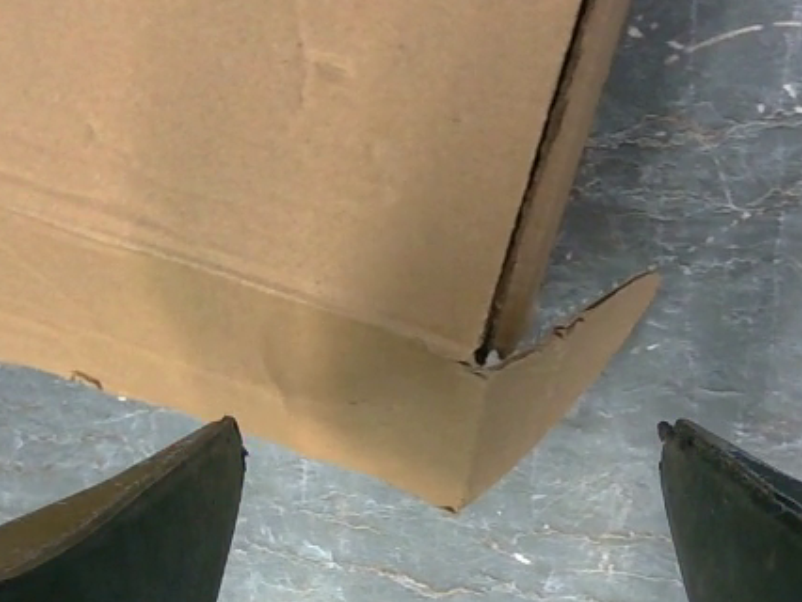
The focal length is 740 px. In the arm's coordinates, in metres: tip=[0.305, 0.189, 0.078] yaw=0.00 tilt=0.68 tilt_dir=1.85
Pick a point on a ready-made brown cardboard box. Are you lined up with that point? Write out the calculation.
Ready-made brown cardboard box: pixel (200, 157)
Where the gripper would land if lowered straight down: (448, 438)
Error right in the image ≈ -0.041 m
Error up in the image ≈ 0.055 m
Image right, in the arm's axes = (cos(yaw), sin(yaw)) = (cos(0.00), sin(0.00)) = (1.000, 0.000)
Image up, in the arm's axes = (-sin(yaw), cos(yaw)) = (0.000, 1.000)
Move = error right × image right + error up × image up = -0.041 × (1.000, 0.000) + 0.055 × (0.000, 1.000) = (-0.041, 0.055) m
Goal = tip + move = (0.305, 0.189) + (-0.041, 0.055) = (0.264, 0.244) m
Distance to move = √((-0.041)² + 0.055²) = 0.069 m
Lined up (within 0.02 m)? 0.069 ≥ 0.02, so no
